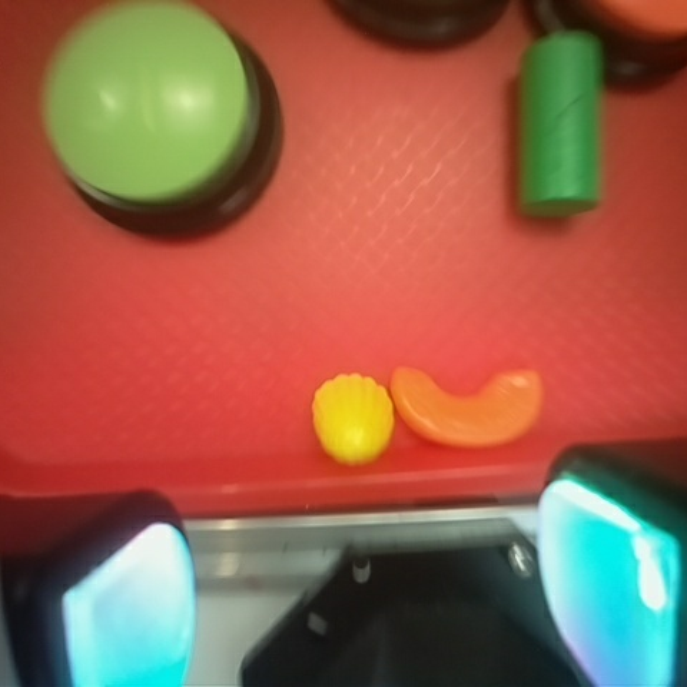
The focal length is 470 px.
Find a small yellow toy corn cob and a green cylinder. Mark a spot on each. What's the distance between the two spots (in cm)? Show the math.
Small yellow toy corn cob: at (352, 418), depth ≈ 16.2 cm
Green cylinder: at (563, 120), depth ≈ 16.5 cm
Offset in the image plane ≈ 13.0 cm
Depth offset = 16.5 - 16.2 = 0.3 cm
Total distance = √(offset in the image plane² + depth offset²) = √(13.0² + 0.3²) = 13.0 cm
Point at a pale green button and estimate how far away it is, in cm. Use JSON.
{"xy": [148, 100], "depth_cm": 14.8}
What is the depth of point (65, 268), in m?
0.182
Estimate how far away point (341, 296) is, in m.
0.190
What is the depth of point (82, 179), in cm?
15.4
